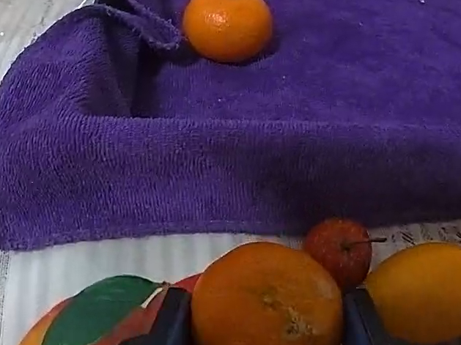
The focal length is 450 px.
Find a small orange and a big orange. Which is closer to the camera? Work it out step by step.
Small orange: pixel (227, 23), depth ~ 18.4 cm
Big orange: pixel (267, 310), depth ~ 10.3 cm
Comparison: 10.3 < 18.4
Answer: big orange
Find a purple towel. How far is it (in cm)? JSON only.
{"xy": [393, 99], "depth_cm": 20.5}
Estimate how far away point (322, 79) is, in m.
0.204
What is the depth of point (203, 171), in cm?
13.3
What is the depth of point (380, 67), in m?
0.220
